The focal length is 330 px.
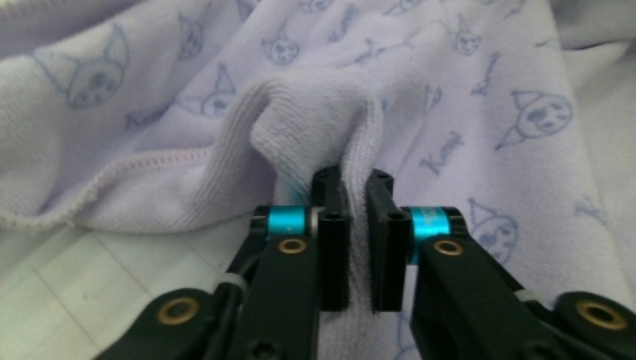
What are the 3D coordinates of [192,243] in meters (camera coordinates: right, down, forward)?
(-0.039, 0.020, 0.100)

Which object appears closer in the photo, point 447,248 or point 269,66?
point 447,248

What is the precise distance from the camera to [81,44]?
0.335 feet

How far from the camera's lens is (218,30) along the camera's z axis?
147 mm

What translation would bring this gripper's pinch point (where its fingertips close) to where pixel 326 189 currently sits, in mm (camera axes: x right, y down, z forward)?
(-7, -5, -25)

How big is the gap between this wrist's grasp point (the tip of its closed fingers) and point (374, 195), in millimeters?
29

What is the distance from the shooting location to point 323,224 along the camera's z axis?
7.6cm

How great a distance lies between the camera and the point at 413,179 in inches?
4.73

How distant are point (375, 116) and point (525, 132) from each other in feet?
0.220

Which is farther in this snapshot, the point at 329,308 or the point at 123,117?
the point at 123,117

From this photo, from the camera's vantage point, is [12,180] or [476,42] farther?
[476,42]

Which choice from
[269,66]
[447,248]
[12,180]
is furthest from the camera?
[269,66]

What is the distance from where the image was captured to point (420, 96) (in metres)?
0.137

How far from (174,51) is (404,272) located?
0.416 feet

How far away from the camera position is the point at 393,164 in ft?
0.389

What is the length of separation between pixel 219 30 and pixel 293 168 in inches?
3.61

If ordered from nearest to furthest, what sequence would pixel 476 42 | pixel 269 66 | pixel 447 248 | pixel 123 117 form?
pixel 447 248 < pixel 123 117 < pixel 269 66 < pixel 476 42

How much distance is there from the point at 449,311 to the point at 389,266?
0.020 metres

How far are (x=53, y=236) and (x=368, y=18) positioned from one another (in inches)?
6.74

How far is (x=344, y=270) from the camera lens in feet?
0.260

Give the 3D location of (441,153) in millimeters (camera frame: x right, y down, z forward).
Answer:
(49, -11, 131)

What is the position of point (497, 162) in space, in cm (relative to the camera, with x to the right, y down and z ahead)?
(6.8, -0.7, 12.4)

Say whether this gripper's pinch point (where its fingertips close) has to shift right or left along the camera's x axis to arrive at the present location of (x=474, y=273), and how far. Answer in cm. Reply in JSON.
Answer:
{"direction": "right", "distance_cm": 2.0}

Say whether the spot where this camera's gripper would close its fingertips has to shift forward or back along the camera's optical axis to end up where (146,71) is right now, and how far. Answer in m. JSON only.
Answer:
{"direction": "forward", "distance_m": 0.019}

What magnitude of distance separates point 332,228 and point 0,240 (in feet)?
0.413

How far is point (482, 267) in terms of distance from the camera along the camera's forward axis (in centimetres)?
6.3

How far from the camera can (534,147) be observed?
0.390 feet
